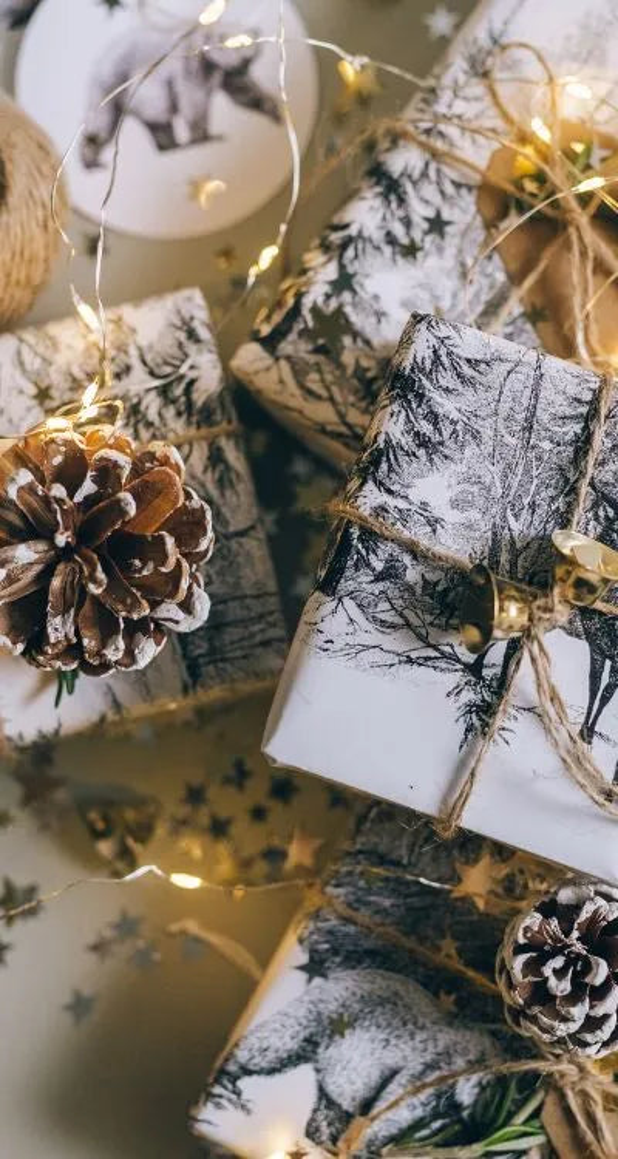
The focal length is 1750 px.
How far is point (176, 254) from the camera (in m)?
0.528
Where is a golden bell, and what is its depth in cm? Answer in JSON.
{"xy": [493, 609], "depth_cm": 38.8}
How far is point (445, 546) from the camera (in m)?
0.413
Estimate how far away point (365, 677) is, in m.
0.412
